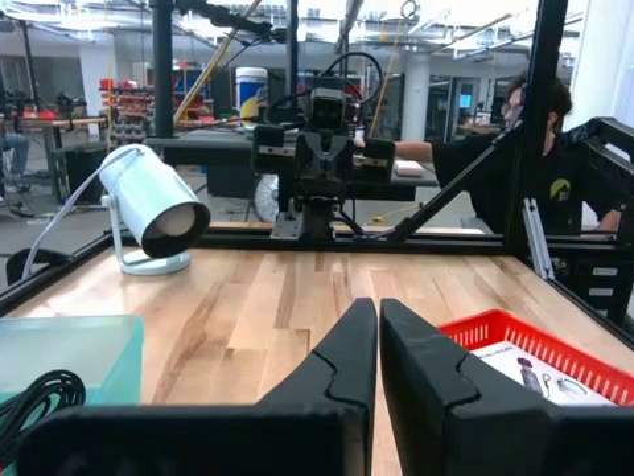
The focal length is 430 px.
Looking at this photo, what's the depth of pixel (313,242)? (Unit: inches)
25.3 inches
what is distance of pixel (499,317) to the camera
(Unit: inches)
15.7 inches
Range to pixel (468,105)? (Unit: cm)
356.5 centimeters
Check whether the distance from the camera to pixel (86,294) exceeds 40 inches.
no
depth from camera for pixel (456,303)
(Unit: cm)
47.3 centimeters
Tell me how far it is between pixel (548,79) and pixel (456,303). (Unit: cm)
41.4 centimeters
